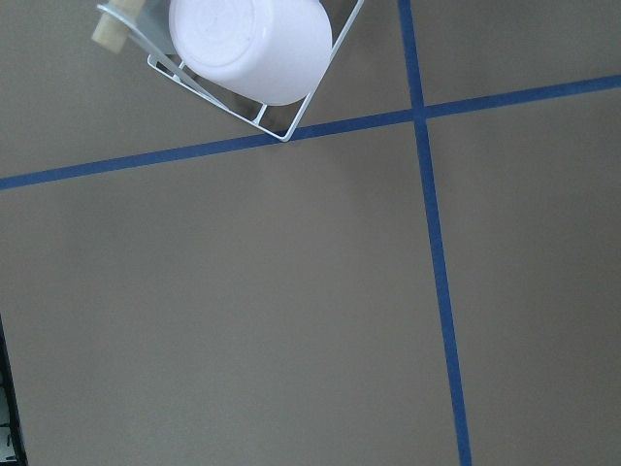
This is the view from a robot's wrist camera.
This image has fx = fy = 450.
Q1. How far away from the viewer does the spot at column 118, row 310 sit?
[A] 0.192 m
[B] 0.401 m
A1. [B] 0.401 m

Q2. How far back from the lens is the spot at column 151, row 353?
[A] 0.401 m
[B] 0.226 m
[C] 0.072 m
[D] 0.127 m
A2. [A] 0.401 m

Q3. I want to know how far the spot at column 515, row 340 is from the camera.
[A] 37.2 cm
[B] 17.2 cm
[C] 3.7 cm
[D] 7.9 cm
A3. [A] 37.2 cm

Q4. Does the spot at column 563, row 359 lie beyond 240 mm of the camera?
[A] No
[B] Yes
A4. [B] Yes

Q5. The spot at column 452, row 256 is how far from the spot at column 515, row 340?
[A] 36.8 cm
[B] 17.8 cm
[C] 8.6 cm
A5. [C] 8.6 cm

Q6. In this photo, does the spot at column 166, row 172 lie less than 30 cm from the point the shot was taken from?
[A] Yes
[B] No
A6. [B] No

